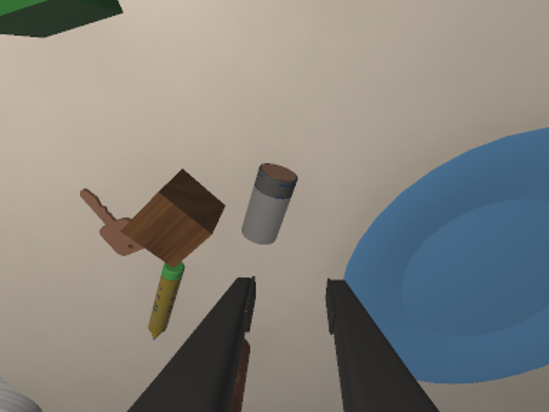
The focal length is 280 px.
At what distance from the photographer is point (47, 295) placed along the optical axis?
0.261 metres

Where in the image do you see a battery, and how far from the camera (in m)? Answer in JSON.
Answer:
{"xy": [268, 203], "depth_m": 0.177}

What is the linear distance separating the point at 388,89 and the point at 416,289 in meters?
0.168

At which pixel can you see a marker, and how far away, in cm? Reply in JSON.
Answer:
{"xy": [165, 298], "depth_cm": 23.4}

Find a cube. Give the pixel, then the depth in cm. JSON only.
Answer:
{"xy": [176, 219], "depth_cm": 17.1}

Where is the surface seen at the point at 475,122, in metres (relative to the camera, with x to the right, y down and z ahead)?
(0.131, -0.054, 0.169)

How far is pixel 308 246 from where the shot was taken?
0.221m

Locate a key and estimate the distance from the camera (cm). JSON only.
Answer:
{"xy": [110, 226], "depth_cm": 21.9}

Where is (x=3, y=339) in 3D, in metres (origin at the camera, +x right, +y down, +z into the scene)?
(-0.258, 0.129, 0.292)

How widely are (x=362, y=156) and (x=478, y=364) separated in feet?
0.830

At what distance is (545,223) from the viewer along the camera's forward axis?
19.3cm

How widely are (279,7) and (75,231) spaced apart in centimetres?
21.3

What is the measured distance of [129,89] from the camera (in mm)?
177

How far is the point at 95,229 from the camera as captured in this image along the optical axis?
226 millimetres

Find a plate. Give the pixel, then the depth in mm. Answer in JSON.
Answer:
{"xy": [515, 252], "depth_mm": 207}

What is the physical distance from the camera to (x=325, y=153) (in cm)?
18.5

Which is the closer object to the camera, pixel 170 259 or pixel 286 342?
pixel 170 259

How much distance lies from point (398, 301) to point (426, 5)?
216 mm

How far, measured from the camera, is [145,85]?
0.175 meters

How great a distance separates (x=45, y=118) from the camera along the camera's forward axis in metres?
0.188
